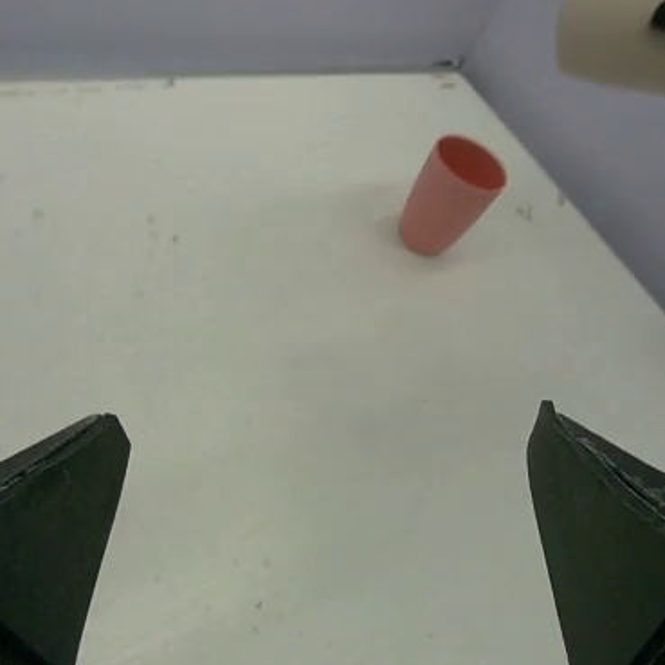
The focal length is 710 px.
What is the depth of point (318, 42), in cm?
84.7
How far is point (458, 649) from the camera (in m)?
0.485
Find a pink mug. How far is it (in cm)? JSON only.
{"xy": [460, 181], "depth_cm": 63.2}
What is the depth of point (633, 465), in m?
0.113
